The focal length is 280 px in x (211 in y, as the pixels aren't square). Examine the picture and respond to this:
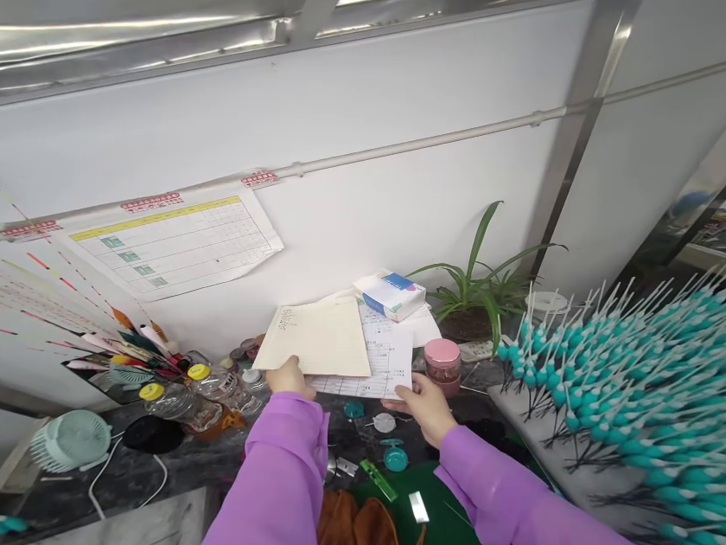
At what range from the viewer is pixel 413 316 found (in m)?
0.57

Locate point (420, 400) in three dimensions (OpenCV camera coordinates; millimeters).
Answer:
(77, 228, 369)

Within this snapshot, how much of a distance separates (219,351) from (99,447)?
0.34 meters

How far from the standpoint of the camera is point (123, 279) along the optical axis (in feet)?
1.52

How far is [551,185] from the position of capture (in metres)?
0.57

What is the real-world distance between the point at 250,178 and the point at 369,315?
396mm

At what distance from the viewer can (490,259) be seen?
74.8 centimetres

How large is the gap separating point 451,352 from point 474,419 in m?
0.19

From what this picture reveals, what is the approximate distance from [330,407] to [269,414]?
1.039 ft

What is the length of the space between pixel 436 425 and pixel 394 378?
0.372 feet

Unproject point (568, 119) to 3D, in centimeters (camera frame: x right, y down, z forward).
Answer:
(34.6, -34.3, 48.8)

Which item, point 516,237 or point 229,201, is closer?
point 229,201

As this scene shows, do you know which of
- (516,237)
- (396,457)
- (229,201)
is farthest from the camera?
(516,237)

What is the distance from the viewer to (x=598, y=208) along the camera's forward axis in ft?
2.28

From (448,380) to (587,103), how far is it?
25.61 inches

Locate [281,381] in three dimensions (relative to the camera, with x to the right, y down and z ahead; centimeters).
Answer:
(-10.8, 19.1, 35.6)

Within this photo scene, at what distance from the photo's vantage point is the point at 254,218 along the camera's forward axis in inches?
17.82

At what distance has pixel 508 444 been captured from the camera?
1.515 ft

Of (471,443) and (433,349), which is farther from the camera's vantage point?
(433,349)

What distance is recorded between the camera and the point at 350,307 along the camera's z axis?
0.60m

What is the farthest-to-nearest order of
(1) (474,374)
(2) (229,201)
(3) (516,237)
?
(3) (516,237) > (1) (474,374) > (2) (229,201)

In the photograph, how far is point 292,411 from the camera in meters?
0.32

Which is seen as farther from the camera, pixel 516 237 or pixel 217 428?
pixel 516 237
